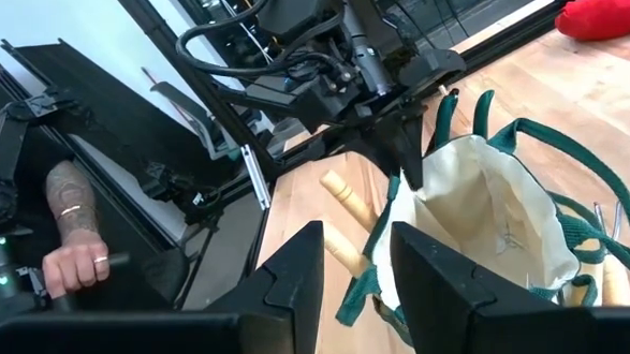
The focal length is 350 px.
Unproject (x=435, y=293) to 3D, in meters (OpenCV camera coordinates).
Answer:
(0.025, 0.024, 0.071)

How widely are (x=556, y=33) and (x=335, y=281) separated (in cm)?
59.3

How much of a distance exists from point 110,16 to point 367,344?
3578 millimetres

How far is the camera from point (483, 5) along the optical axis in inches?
139.26

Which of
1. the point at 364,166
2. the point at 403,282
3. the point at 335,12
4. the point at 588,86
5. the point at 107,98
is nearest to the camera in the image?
the point at 403,282

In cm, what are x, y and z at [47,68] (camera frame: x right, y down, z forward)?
(-184.1, -75.2, 244.1)

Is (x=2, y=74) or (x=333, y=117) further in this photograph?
(x=2, y=74)

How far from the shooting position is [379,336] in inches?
14.56

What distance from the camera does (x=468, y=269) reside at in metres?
0.070

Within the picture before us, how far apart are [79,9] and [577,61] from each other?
3.547 meters

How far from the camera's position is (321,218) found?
0.601 metres

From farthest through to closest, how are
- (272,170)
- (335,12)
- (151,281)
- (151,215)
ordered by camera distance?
(151,215)
(151,281)
(272,170)
(335,12)

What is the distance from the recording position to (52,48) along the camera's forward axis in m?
2.670

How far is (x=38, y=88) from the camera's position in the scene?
2.426m

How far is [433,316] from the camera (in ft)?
0.241

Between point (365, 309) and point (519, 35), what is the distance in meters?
0.604

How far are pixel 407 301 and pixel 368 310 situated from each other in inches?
13.31

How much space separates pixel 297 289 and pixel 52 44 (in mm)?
3514

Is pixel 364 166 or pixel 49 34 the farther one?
pixel 49 34

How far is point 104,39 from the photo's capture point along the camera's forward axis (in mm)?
3048

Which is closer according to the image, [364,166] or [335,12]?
[335,12]

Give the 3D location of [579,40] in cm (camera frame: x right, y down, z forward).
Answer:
(44.0, -22.8, 55.4)

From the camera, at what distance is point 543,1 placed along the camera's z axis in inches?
28.09
